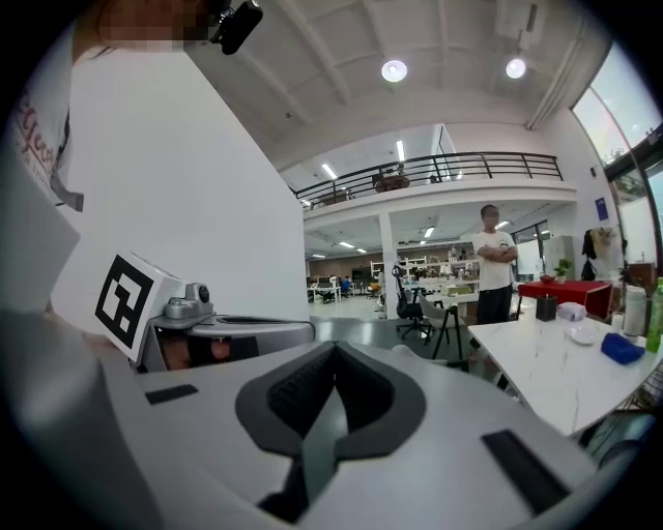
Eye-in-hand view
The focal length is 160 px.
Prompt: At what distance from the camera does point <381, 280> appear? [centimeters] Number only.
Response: 352

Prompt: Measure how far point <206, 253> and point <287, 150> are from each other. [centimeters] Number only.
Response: 518

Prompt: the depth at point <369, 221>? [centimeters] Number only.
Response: 369

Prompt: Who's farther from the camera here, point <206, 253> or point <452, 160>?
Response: point <452, 160>

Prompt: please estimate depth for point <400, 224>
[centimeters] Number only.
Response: 400

